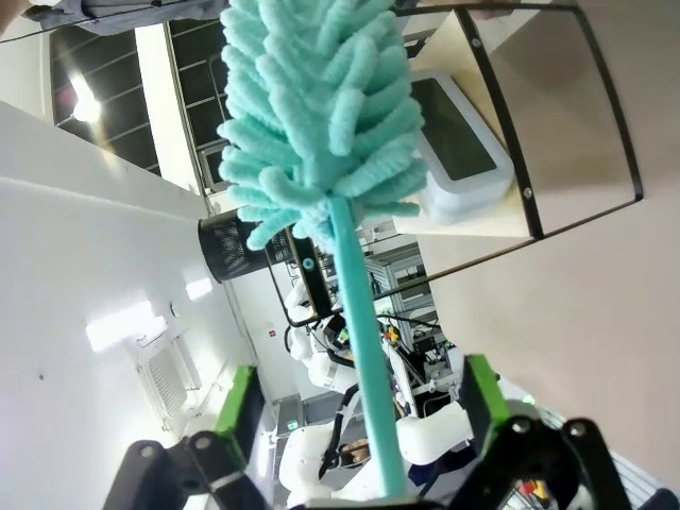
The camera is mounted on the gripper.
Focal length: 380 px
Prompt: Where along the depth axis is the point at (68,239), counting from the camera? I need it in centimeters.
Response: approx. 213 cm

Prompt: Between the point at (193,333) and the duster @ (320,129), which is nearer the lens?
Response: the duster @ (320,129)

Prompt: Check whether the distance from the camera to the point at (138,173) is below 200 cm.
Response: no

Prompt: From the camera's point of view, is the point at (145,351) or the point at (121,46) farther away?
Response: the point at (121,46)

